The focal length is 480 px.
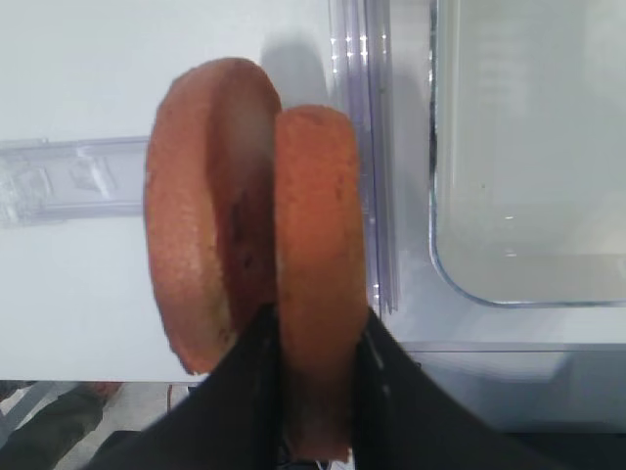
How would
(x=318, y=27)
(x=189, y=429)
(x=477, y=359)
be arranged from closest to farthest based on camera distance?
(x=189, y=429) < (x=318, y=27) < (x=477, y=359)

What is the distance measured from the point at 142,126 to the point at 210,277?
0.12 metres

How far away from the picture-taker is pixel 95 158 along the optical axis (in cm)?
20.9

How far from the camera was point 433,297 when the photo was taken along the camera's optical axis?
0.709 feet

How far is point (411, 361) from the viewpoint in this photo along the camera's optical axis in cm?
8.9

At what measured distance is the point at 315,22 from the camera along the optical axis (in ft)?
0.58

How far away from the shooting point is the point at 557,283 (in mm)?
192

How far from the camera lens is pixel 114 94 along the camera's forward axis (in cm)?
19.8

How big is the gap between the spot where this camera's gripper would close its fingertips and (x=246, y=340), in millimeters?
29

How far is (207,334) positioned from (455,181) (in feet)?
0.40

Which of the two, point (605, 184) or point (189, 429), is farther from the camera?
point (605, 184)

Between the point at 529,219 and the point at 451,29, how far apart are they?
8.2 centimetres

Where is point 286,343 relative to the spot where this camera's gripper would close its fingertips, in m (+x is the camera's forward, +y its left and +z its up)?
(-0.029, 0.006, 0.003)

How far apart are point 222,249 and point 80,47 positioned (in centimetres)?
13.2

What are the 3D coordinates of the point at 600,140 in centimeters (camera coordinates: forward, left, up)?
(18.2, -10.7, 2.7)

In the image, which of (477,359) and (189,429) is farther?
(477,359)

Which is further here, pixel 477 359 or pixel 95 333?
pixel 477 359

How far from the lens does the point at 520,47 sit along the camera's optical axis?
0.17 meters

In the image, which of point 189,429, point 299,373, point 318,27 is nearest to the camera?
point 189,429

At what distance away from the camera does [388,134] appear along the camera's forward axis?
19.0 cm

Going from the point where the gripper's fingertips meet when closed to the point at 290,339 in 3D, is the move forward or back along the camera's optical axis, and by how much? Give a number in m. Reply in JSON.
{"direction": "back", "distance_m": 0.031}

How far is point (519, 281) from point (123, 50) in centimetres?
18.3

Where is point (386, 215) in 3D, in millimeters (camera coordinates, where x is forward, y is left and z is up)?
(203, -31, -1)

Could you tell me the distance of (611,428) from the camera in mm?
479

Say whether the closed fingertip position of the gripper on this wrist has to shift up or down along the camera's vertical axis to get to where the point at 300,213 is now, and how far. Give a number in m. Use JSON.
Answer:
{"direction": "up", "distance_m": 0.028}

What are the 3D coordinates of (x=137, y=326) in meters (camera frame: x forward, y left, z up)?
(0.240, 0.088, -0.057)
